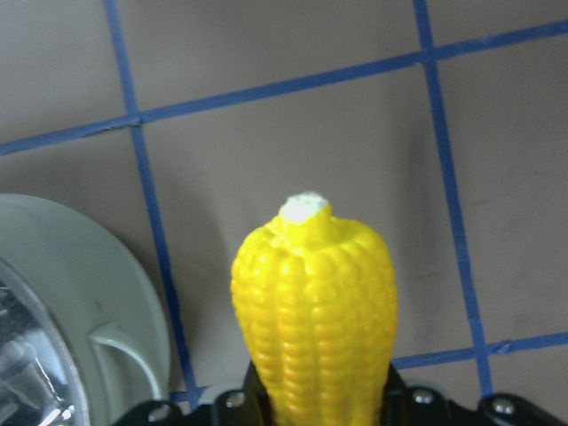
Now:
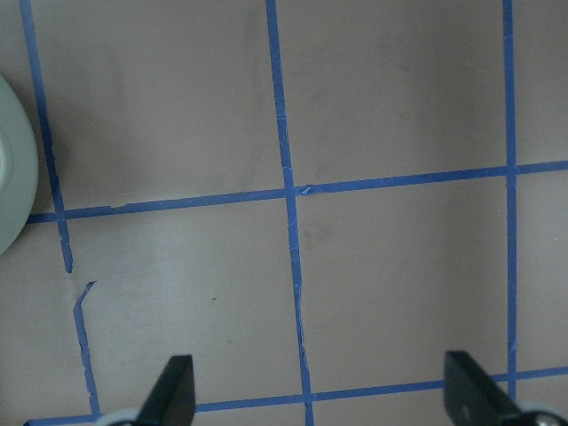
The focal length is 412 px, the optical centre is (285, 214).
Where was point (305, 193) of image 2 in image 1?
[502, 352]
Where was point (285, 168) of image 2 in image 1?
[472, 321]
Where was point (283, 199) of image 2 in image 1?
[473, 360]
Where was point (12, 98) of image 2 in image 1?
[141, 275]
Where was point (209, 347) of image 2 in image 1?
out of view
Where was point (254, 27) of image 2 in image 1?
[423, 153]
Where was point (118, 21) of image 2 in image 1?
[254, 164]
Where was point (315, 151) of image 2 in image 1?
[512, 297]
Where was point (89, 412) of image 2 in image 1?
out of view
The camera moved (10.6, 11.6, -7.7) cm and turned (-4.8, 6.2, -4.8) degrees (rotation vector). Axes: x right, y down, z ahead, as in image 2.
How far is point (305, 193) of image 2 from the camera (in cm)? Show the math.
Same point in image 1: (502, 352)
Lens distortion: small
With the camera's turn undone = (502, 352) rotated by (4.8, -6.2, 4.8) degrees = (434, 324)
Shift in y = 324 - 193 = 131 px
Pixels from centre = 324 - 214 = 110 px
Depth = (focal length * move down - pixels from centre * move ahead) / shift = (412 * 11.6 - 110 * (-7.7)) / 131 = (4779.2 - (-847)) / 131 = 5626.2 / 131 = 42.9 cm
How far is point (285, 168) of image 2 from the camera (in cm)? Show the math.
Same point in image 1: (472, 321)
Lens distortion: small
With the camera's turn undone = (472, 321) rotated by (4.8, -6.2, 4.8) degrees = (410, 294)
Shift in y = 294 - 168 = 126 px
Pixels from centre = 294 - 214 = 80 px
Depth = (focal length * move down - pixels from centre * move ahead) / shift = (412 * 11.6 - 80 * (-7.7)) / 126 = (4779.2 - (-616)) / 126 = 5395.2 / 126 = 42.8 cm
